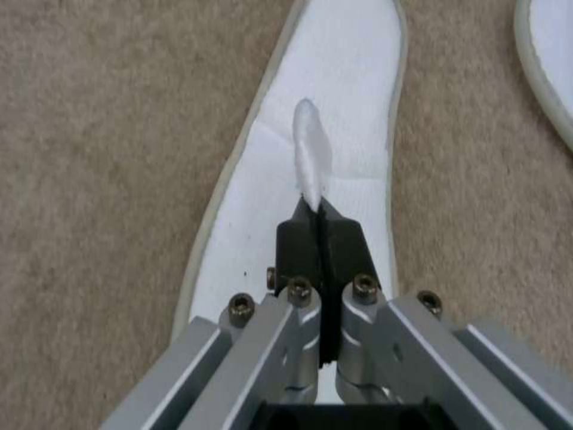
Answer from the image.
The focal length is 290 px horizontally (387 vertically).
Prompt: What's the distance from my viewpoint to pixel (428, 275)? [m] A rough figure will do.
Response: The camera is 0.18 meters from pixel (428, 275).

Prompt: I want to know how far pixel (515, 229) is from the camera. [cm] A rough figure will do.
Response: The depth is 20 centimeters.

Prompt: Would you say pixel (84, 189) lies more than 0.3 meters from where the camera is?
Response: Nope

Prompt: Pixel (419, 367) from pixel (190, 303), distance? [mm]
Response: 128 millimeters or so.

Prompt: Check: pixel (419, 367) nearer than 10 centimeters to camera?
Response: Yep

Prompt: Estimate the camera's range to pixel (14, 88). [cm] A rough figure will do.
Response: It's 18 centimeters away.

